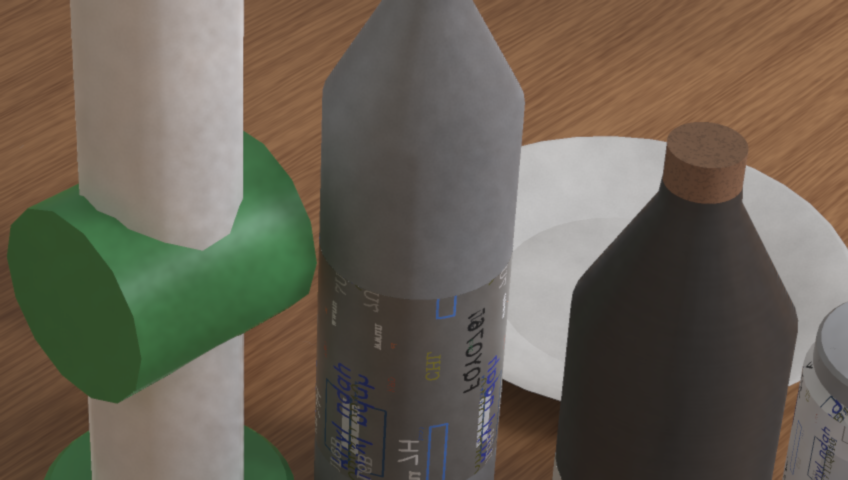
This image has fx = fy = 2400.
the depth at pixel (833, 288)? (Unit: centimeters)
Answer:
~129cm
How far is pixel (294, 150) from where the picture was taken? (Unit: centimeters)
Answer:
~141cm
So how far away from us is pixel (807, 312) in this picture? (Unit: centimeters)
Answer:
~128cm
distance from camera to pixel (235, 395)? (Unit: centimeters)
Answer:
~107cm
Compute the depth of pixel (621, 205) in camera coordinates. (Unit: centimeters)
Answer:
~137cm
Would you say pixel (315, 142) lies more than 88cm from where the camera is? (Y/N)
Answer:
Y
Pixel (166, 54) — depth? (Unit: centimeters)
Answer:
~94cm
